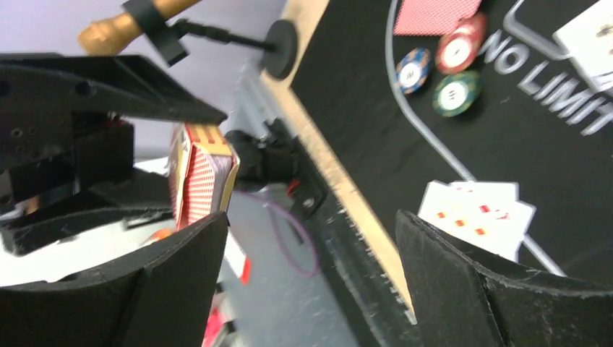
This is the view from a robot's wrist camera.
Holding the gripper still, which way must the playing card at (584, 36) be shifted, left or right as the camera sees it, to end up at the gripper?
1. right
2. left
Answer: 2.
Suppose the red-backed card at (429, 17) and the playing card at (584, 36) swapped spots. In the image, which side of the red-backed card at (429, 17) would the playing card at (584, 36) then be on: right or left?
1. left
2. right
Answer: 1.
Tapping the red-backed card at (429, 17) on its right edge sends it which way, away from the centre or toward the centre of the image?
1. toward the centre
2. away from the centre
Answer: 1.
